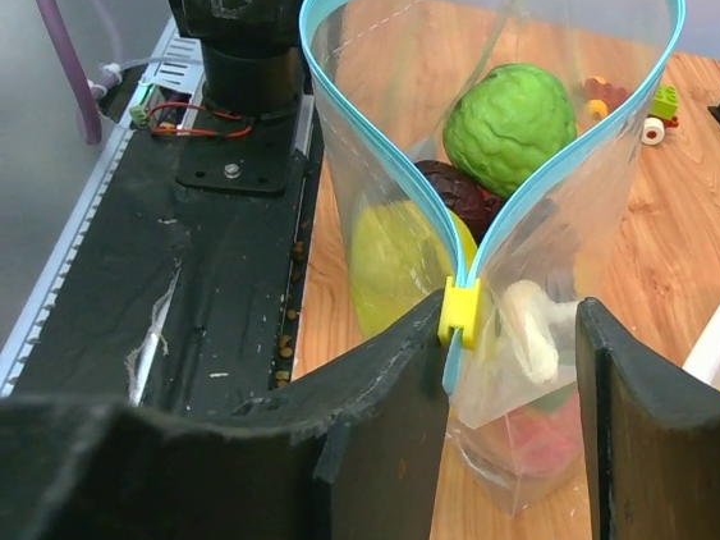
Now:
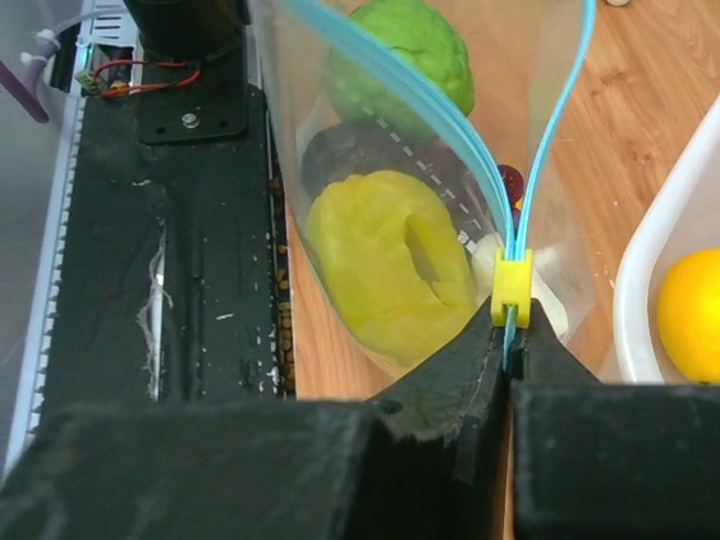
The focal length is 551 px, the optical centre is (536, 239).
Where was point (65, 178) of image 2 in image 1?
[90, 203]
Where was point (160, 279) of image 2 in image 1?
[160, 323]
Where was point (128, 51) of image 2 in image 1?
[186, 97]
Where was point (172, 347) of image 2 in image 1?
[154, 398]
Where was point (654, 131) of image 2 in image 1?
[674, 264]
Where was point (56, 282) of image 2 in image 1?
[48, 306]
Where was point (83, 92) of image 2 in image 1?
[132, 126]
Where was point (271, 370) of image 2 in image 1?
hidden
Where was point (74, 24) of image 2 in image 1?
[142, 64]
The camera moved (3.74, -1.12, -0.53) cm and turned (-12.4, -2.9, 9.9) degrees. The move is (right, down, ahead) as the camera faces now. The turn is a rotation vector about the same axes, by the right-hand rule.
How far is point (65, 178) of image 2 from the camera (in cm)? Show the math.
Same point in image 1: (90, 203)
Lens distortion: small
Corrected for the turn = (90, 203) rotated by (12.4, 2.9, -9.9) degrees = (115, 159)
Disparity in x = 115 − 65 = 50 px
Pixels from centre = 115 − 536 = -421 px
Depth = (focal length × move right − pixels from centre × move ahead) ÷ disparity = (551 × 3.74 − (-421) × (-0.53)) ÷ 50 = (2060.74 − 223.13) ÷ 50 = 1837.61 ÷ 50 = 36.8 cm
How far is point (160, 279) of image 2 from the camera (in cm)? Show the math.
Same point in image 1: (160, 323)
Lens distortion: small
Corrected for the turn = (160, 323) rotated by (12.4, 2.9, -9.9) degrees = (215, 261)
Disparity in x = 215 − 160 = 55 px
Pixels from centre = 215 − 536 = -321 px
Depth = (focal length × move right − pixels from centre × move ahead) ÷ disparity = (551 × 3.74 − (-321) × (-0.53)) ÷ 55 = (2060.74 − 170.13) ÷ 55 = 1890.61 ÷ 55 = 34.4 cm
